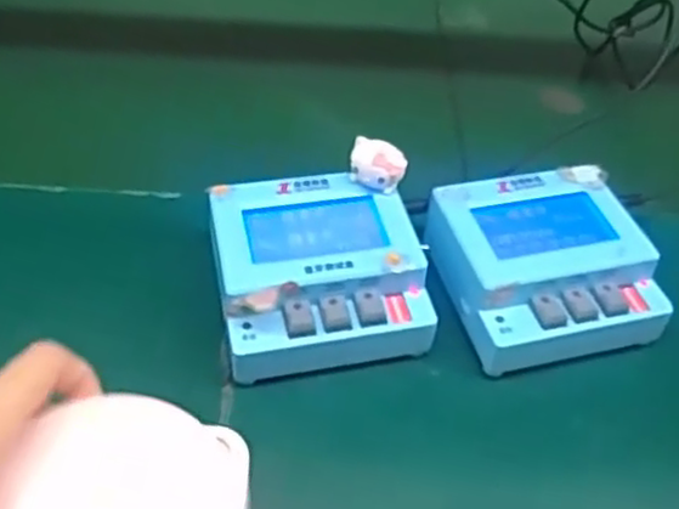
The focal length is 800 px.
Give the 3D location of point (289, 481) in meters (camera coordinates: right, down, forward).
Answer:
(-0.022, 0.101, 0.376)

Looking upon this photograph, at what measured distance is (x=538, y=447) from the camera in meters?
0.394

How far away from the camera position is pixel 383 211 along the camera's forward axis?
426mm

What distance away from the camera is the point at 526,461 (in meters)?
0.391

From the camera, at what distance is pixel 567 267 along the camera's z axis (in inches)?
15.94

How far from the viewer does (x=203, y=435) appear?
33.0 cm

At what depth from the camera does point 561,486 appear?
38.1 centimetres

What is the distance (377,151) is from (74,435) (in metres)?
0.200

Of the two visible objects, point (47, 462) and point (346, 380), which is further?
point (346, 380)

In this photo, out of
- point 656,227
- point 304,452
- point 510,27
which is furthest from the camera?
point 510,27

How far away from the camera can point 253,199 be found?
42.7cm

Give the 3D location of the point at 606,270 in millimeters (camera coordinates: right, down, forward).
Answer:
(137, 7, 411)

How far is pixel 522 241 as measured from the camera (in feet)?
1.381

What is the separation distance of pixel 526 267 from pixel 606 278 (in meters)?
0.046

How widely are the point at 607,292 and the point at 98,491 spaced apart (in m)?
0.257

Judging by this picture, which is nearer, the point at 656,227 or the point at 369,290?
the point at 369,290

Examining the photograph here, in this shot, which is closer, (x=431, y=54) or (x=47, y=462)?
(x=47, y=462)

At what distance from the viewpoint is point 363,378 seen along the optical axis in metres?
0.416

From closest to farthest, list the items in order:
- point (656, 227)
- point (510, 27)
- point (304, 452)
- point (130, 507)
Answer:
point (130, 507)
point (304, 452)
point (656, 227)
point (510, 27)

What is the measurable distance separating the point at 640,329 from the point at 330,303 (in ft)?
0.531

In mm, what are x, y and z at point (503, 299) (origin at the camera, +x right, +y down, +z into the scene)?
(82, 22, 404)

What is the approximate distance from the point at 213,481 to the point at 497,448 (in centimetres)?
14.7

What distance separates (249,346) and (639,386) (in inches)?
9.44
